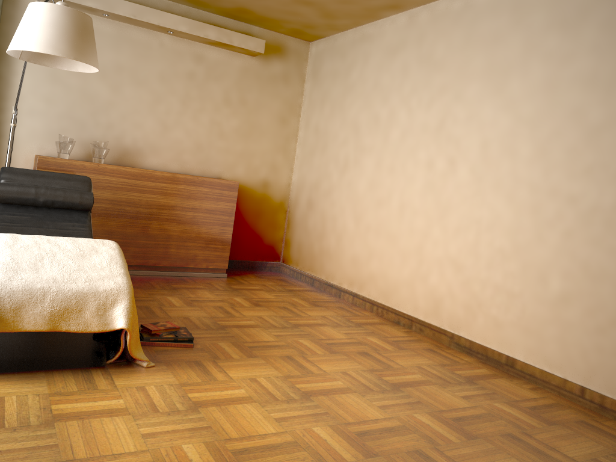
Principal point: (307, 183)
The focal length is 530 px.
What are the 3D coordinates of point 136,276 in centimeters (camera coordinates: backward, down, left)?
(-445, 78, 144)

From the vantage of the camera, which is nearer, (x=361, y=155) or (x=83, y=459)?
(x=83, y=459)

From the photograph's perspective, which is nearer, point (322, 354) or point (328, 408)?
point (328, 408)

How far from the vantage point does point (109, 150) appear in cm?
444

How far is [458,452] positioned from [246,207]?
12.1 ft

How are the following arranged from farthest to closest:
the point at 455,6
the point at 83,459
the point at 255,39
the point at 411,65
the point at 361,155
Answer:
1. the point at 255,39
2. the point at 361,155
3. the point at 411,65
4. the point at 455,6
5. the point at 83,459

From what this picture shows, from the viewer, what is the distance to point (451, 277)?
3608 millimetres

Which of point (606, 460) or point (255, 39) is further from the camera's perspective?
point (255, 39)

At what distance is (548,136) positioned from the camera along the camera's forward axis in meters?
3.10

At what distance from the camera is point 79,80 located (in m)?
4.59

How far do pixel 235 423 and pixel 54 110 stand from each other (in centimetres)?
346

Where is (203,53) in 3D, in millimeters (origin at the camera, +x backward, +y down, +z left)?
(-5117, -1246, 1011)

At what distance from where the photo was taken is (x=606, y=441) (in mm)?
2328

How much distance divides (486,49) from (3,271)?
310cm

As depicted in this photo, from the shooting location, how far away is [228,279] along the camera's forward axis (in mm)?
4856

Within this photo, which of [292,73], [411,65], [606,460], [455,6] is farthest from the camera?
[292,73]

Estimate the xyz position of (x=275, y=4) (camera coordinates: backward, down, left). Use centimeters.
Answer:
(-463, -156, 29)

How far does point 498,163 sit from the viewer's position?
3.39 m

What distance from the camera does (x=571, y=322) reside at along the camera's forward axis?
9.34 feet

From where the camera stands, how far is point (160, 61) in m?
4.92

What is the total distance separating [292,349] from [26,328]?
1404mm

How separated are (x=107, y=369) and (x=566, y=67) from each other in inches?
114

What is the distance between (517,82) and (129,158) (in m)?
3.33
